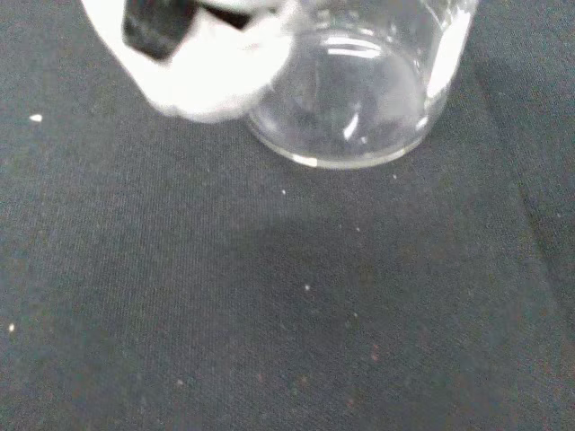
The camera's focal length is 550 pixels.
Depth estimate for pixel (x=404, y=393), please. Measure in centimeters. Leave out the unit.
13
I'd like the distance from the camera to pixel (x=519, y=118). Measure in centimeters. Leave out the unit.
18
How far off is pixel (x=30, y=83) from pixel (x=227, y=226), in centimeters? Leave out the unit.
8
Which has the lower depth value, pixel (x=30, y=83) or pixel (x=227, y=226)?
pixel (x=227, y=226)
